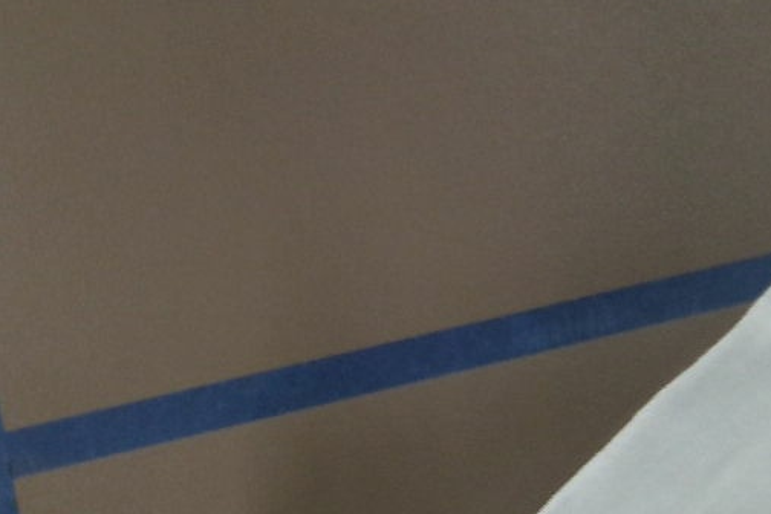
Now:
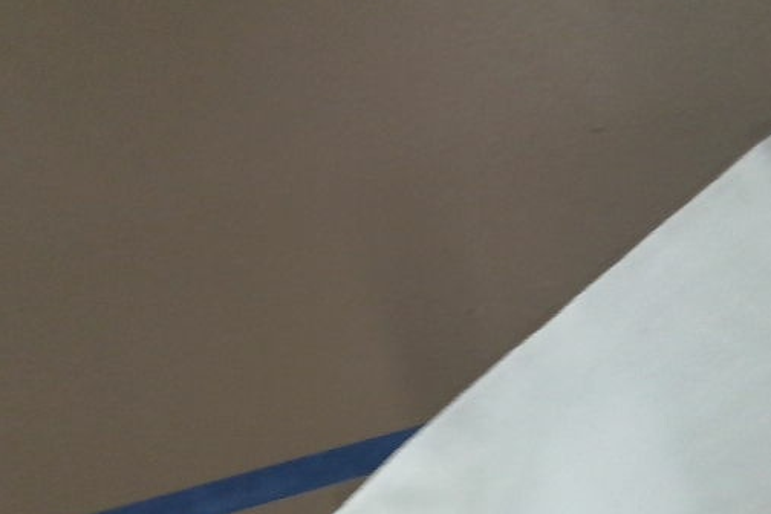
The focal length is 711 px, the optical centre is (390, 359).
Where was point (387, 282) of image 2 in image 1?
[726, 78]
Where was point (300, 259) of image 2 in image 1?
[620, 46]
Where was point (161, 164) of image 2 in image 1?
out of view
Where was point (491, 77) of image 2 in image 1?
out of view
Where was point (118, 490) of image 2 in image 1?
[408, 319]
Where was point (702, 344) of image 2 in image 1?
out of view
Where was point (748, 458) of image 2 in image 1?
out of view
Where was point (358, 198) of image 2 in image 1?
out of view
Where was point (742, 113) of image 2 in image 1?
out of view
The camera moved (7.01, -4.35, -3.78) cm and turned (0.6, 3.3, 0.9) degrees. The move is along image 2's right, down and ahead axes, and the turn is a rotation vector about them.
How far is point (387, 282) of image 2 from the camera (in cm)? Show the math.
In image 1: (726, 78)
Lens distortion: small
Corrected for the turn = (726, 78) rotated by (-0.6, -3.3, -0.9) degrees = (672, 89)
Shift in x = 672 - 387 = 285 px
Pixels from centre = 672 - 390 = 282 px
Depth = (focal length * move right - pixels from centre * move ahead) / shift = (711 * 7.01 - 282 * (-3.78)) / 285 = (4984.11 - (-1065.96)) / 285 = 6050.07 / 285 = 21.2 cm
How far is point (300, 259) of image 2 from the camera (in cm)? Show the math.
In image 1: (620, 46)
Lens distortion: small
Corrected for the turn = (620, 46) rotated by (-0.6, -3.3, -0.9) degrees = (570, 57)
Shift in x = 570 - 300 = 270 px
Pixels from centre = 570 - 390 = 180 px
Depth = (focal length * move right - pixels from centre * move ahead) / shift = (711 * 7.01 - 180 * (-3.78)) / 270 = (4984.11 - (-680.4)) / 270 = 5664.51 / 270 = 21.0 cm
